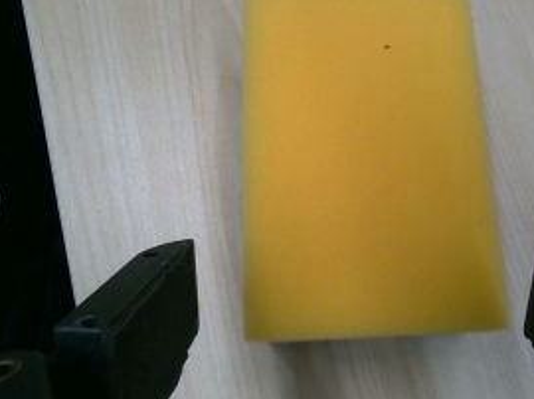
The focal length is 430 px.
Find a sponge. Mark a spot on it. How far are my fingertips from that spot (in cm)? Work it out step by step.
Where the fingertips would meet: at (353, 255), depth ≈ 11.2 cm
Sponge: at (374, 249), depth ≈ 11.6 cm
Ahead = object depth - fingertip depth = 11.6 - 11.2 = 0.4 cm
Right of the fingertips ≈ 0.6 cm
Down from the fingertips ≈ -0.1 cm
Distance = √(ahead² + right² + down²) = √(0.4² + 0.6² + (-0.1)²) = 0.7 cm
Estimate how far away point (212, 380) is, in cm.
14.1
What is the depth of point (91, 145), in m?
0.157
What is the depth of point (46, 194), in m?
0.251
